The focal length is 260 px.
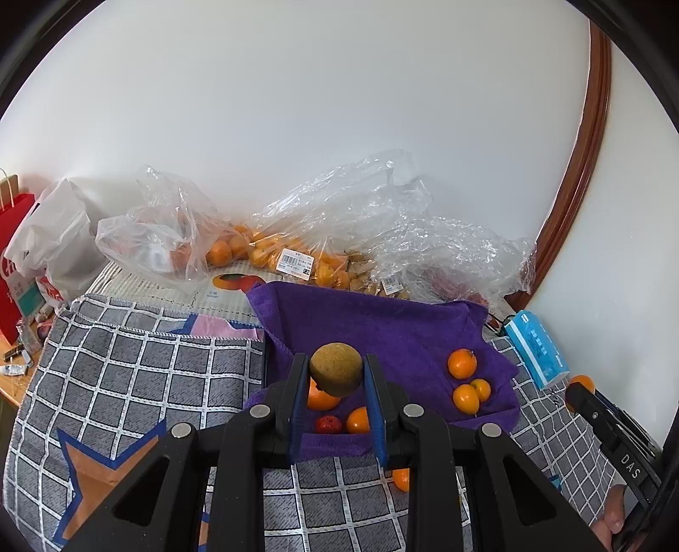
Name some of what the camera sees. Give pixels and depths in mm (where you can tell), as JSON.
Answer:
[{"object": "round brown-green fruit", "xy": [336, 369], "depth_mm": 107}, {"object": "small red fruit", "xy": [327, 424], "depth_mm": 210}, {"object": "small orange", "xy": [401, 479], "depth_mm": 186}, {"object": "red paper bag", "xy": [8, 228]}, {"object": "purple towel", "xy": [382, 327], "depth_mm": 369}, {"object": "checked cloth", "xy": [148, 382], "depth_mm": 203}]

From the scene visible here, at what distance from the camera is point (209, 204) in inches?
12.43

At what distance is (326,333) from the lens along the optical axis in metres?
0.328

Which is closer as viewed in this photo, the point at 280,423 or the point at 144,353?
the point at 280,423

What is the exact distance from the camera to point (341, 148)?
39.2 cm

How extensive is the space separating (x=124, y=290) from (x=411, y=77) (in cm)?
56.3

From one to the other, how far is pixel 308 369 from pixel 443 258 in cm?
35.1

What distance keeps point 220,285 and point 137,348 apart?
0.500 feet

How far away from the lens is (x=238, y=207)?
423 mm

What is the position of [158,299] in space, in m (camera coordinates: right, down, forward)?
(-0.232, 0.006, 0.286)

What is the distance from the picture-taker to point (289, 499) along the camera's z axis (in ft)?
0.538

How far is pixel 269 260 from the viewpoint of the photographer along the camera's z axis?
1.309 feet

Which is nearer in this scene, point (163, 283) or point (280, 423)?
point (280, 423)

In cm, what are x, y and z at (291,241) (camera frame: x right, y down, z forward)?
(-6.7, -8.3, 39.8)

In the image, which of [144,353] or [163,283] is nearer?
[144,353]

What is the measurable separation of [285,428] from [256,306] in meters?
0.235

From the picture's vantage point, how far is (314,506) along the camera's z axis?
16.4cm

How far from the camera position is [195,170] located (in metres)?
0.371
